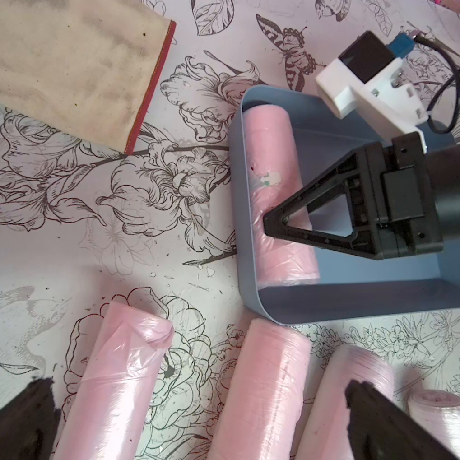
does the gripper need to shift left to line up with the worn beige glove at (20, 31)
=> yes
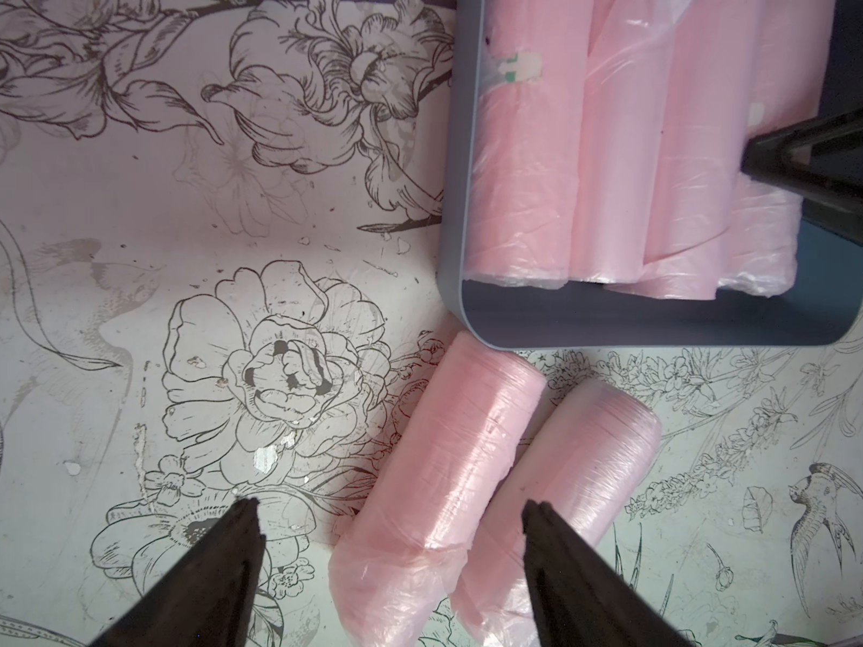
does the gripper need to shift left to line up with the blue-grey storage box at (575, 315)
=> no
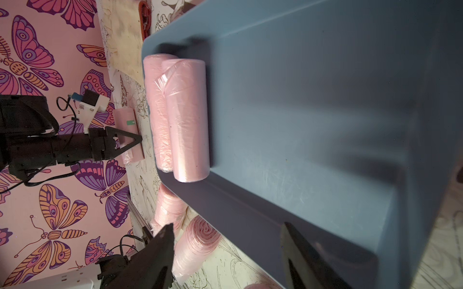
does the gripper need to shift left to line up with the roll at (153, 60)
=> yes
